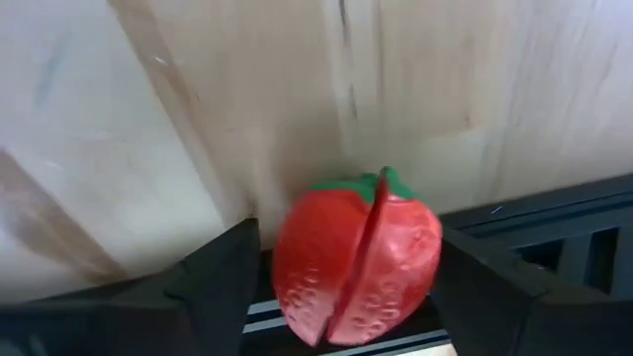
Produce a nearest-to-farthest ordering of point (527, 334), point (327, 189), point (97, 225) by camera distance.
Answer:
point (527, 334) → point (327, 189) → point (97, 225)

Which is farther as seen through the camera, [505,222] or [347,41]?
[505,222]

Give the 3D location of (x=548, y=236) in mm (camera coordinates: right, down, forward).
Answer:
(85, 22, 117)

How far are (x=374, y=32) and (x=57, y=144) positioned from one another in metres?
0.087

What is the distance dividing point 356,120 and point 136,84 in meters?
0.057

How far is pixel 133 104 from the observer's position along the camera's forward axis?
0.080 m

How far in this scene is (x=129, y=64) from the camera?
74mm

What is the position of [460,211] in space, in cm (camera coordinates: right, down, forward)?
(5.6, 1.3, 12.3)

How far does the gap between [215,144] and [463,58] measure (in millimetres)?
71

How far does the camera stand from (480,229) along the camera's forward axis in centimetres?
12.0

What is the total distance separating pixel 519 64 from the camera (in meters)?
0.088

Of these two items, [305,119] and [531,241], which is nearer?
[305,119]

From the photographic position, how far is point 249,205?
0.109 m

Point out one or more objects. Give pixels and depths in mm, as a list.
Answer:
- strawberry (356, 259): 77 mm

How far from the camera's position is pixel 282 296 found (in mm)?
89

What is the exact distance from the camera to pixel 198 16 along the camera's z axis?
70 mm

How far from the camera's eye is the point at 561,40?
85 millimetres

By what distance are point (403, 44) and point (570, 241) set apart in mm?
101
